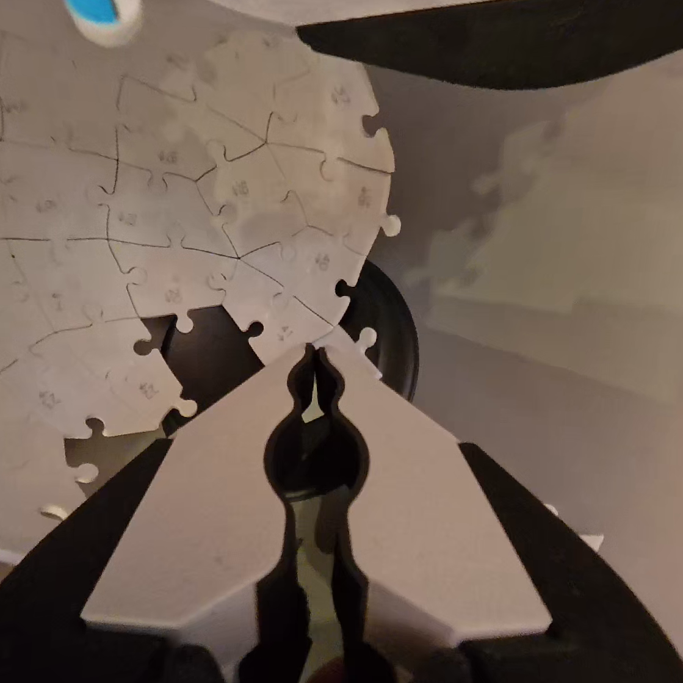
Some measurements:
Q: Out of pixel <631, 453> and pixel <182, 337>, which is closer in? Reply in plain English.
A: Between pixel <631, 453> and pixel <182, 337>, the one that comes first in depth is pixel <631, 453>.
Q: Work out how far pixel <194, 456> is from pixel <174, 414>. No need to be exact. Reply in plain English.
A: A straight line from pixel <194, 456> to pixel <174, 414> would be 0.07 m long.
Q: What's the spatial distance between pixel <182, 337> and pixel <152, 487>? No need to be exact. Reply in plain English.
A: The straight-line distance between pixel <182, 337> and pixel <152, 487> is 0.09 m.
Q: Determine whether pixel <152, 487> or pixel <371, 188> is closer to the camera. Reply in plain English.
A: Measured from the camera, the closer of pixel <152, 487> and pixel <371, 188> is pixel <152, 487>.
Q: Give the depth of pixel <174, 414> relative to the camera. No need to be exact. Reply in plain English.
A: Measured from the camera, pixel <174, 414> is 0.16 m away.
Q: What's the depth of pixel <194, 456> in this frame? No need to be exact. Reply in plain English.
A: From the viewpoint of this photo, pixel <194, 456> is 0.09 m away.
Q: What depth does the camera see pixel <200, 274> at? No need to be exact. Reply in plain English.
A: Pixel <200, 274> lies at roughly 0.16 m from the camera.
